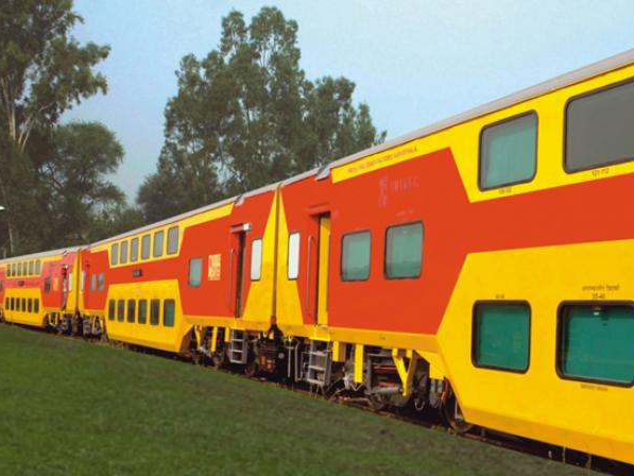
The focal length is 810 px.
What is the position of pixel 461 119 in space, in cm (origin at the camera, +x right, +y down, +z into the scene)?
(185, -152, 1027)

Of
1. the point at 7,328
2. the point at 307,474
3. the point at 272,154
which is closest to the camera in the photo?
the point at 307,474

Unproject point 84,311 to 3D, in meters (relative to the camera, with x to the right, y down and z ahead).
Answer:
(-9.84, 3.13, 34.63)

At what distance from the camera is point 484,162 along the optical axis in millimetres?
9709

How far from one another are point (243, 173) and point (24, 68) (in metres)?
17.4

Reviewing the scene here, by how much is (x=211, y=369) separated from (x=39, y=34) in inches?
1836

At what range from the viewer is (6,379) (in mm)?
13162

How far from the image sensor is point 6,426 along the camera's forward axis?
9.46 metres

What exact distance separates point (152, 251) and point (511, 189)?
1821cm

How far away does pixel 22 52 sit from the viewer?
5623cm

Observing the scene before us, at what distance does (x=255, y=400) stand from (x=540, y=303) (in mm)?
6241

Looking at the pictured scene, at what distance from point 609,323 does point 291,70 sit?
2044 inches

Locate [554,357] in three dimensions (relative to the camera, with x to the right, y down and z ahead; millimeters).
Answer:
(2435, 1224, 8158)

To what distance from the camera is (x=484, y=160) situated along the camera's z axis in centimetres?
971

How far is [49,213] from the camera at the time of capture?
6932 centimetres

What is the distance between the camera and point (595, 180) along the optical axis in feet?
25.9

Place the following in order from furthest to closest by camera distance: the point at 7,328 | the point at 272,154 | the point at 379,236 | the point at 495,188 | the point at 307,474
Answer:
the point at 272,154, the point at 7,328, the point at 379,236, the point at 495,188, the point at 307,474

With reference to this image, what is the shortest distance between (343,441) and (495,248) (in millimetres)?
3031

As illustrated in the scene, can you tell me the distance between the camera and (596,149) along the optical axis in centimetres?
796

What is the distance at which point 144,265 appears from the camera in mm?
26413

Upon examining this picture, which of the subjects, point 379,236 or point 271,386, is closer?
point 379,236

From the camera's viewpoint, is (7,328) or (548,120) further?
(7,328)

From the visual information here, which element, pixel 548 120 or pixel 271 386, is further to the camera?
pixel 271 386
